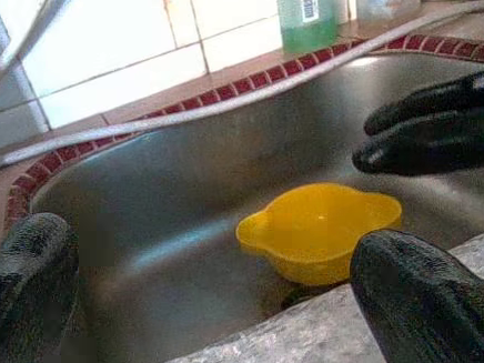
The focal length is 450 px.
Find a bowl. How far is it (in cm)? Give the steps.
Position in the image: (308, 231)
Endpoints: (272, 264), (380, 194)
Apparent size = sqrt((380 - 272)^2 + (264 - 194)^2) = 129 px
Actual size: about 11.8 cm
Depth = focal length * actual size / apparent size = 450 * 11.8 / 129 = 41.2 cm
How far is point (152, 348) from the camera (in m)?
0.397
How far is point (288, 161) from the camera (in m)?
0.500
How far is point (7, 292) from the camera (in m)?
0.071
